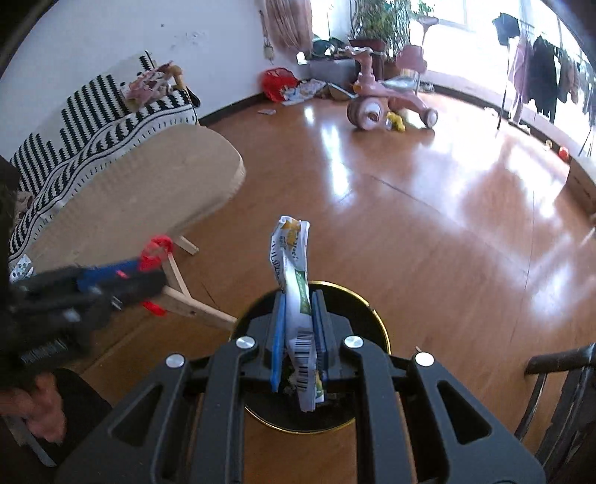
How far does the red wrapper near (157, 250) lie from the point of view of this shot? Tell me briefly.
Close to 15.0 cm.
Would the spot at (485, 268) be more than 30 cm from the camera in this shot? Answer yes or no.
yes
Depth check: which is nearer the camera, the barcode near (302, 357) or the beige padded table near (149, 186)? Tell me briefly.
The barcode is closest.
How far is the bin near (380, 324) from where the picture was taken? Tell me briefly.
30.9 cm, roughly.
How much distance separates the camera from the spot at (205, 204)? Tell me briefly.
The depth is 24.5 cm.
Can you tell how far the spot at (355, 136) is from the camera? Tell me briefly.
Estimated at 123.1 cm.
